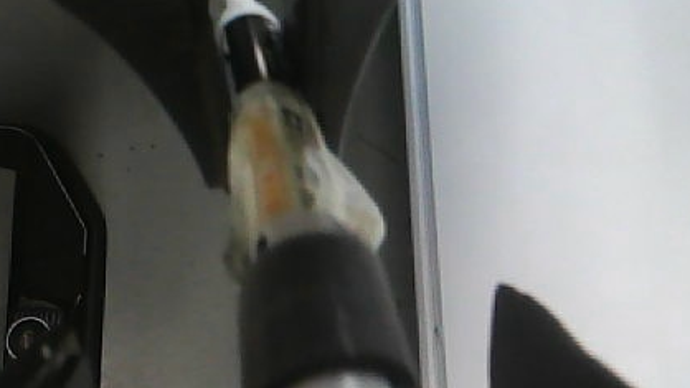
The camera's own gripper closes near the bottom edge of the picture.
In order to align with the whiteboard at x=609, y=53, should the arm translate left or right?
Right
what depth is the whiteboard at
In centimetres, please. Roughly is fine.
40 centimeters
